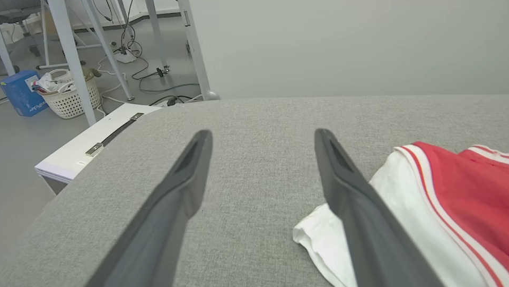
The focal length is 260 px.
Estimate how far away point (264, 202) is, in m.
0.234
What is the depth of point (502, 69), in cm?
50.3
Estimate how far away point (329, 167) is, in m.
0.087
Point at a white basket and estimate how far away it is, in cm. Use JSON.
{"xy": [63, 101], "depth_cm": 117.0}
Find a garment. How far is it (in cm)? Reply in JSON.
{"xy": [494, 220], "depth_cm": 17.7}
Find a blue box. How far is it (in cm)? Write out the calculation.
Position in the image: (27, 101)
Edge pixels: (15, 74), (35, 113)
Apparent size = √((35 − 15)² + (113 − 74)²) = 44 px
Physical size ≈ 21.1 cm
Distance = focal length × physical size ÷ apparent size = 260 × 21.1 ÷ 44 = 124.7 cm
